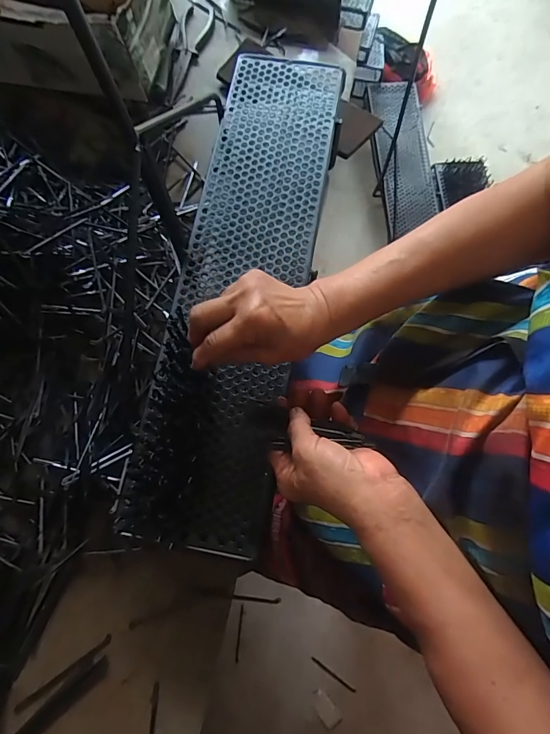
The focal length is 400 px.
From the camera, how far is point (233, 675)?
2.726ft

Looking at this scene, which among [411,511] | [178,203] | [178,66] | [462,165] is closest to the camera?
[411,511]

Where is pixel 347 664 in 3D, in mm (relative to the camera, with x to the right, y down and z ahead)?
(156, 638, 860)

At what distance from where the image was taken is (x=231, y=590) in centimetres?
45.2

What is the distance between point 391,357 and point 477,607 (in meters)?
0.217

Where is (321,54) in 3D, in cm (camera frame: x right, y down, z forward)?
(7.4, -49.3, 63.3)

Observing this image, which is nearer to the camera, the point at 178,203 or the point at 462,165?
the point at 178,203

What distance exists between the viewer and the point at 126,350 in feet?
1.611

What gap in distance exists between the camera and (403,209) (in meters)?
1.085

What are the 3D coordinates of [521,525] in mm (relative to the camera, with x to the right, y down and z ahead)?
(163, 104, 264)

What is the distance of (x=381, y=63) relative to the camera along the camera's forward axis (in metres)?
1.154

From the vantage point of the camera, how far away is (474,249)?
329 mm

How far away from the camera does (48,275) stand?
0.500 metres

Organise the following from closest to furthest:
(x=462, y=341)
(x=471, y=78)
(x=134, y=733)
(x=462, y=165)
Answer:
(x=462, y=341) → (x=134, y=733) → (x=462, y=165) → (x=471, y=78)

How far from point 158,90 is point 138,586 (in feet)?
2.240

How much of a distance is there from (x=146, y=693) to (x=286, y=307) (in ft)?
1.379

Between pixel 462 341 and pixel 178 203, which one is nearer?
pixel 462 341

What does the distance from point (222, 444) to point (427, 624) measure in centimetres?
22.3

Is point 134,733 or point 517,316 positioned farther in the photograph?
point 134,733

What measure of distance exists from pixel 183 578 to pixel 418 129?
125.4cm

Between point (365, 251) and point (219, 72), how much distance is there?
0.760 meters

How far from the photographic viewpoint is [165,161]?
0.594 meters

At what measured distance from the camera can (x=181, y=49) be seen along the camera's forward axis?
633 mm
